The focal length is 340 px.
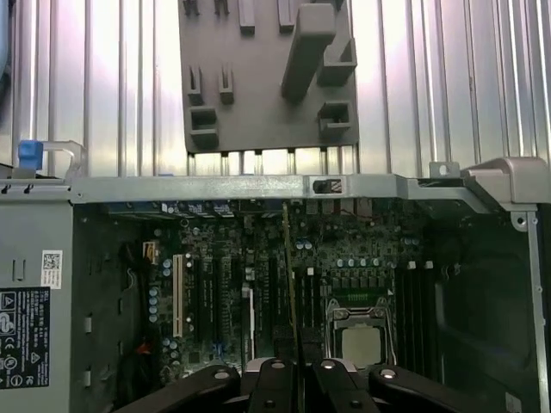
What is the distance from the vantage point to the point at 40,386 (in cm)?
21.8

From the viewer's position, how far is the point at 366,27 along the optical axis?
0.429 meters

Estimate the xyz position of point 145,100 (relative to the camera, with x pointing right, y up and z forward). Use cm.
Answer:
(-15.2, 13.2, 40.1)

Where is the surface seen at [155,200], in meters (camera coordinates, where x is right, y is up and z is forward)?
(-0.080, 0.007, 0.229)

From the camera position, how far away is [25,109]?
1.277 ft

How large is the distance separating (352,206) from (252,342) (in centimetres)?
17.9

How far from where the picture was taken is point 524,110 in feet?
1.430

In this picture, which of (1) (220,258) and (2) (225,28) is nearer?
(1) (220,258)

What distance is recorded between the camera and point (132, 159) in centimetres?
39.4

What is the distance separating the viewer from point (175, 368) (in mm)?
364

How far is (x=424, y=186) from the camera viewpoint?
0.860 ft

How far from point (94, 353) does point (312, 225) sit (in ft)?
0.787

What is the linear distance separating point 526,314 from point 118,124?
43.7cm

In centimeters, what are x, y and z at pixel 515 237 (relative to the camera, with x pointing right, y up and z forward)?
(18.7, -2.0, 26.2)

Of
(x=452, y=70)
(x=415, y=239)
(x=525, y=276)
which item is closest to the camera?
(x=525, y=276)

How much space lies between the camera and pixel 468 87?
43.3 centimetres

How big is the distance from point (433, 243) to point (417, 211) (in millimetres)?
40

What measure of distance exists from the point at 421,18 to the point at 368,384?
0.475 meters

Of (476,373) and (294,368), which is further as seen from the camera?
(476,373)

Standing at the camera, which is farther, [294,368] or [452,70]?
[452,70]

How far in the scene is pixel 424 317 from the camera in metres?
0.387

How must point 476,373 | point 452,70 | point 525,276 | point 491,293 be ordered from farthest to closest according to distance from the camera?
point 452,70
point 476,373
point 491,293
point 525,276

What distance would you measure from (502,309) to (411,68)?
30.3cm
